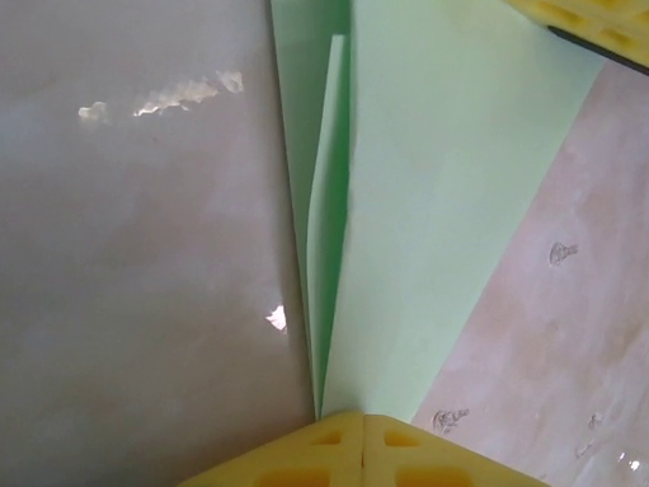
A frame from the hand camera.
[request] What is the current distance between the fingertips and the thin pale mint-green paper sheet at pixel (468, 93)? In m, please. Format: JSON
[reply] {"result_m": 0.069}
